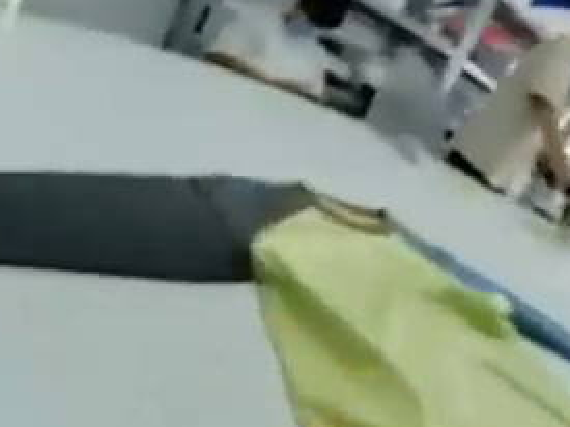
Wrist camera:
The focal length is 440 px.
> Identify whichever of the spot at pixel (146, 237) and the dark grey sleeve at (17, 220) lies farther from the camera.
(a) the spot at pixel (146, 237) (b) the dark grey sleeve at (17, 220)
(a)
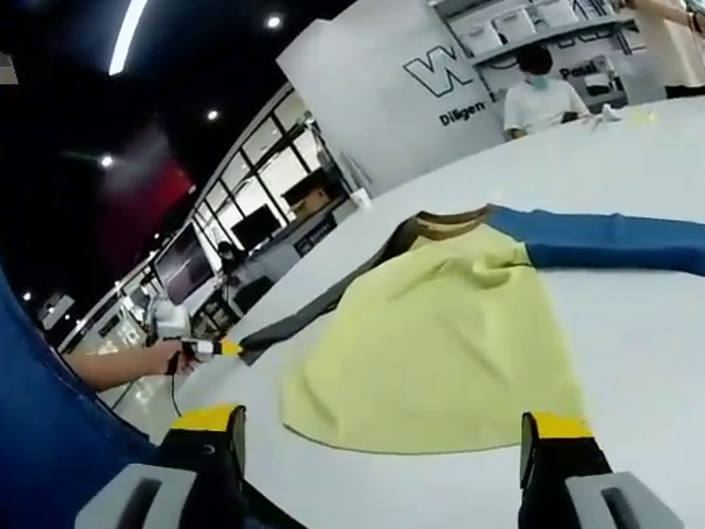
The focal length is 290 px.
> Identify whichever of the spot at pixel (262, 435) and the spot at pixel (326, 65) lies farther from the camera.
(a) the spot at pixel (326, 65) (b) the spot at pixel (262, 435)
(a)
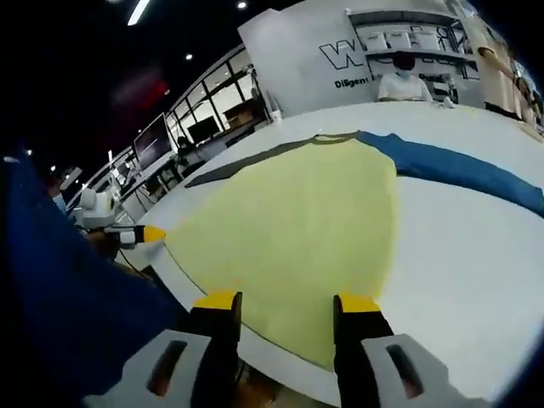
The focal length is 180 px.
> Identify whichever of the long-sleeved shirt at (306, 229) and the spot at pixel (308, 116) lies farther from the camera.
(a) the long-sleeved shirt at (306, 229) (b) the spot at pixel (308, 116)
(b)
